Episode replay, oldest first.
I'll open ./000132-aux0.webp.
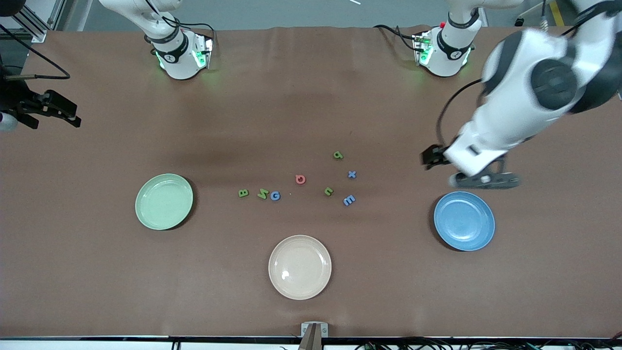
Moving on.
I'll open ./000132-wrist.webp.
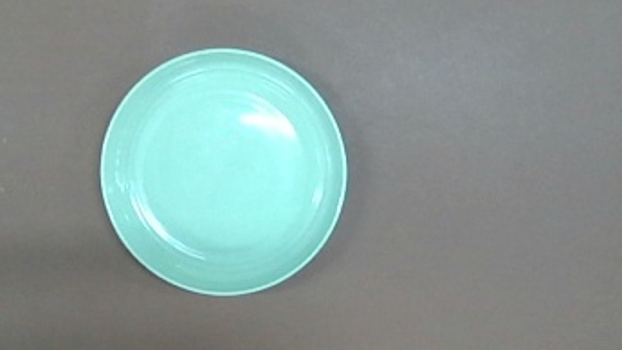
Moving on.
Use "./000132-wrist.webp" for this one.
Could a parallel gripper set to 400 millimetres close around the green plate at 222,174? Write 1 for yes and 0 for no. 1
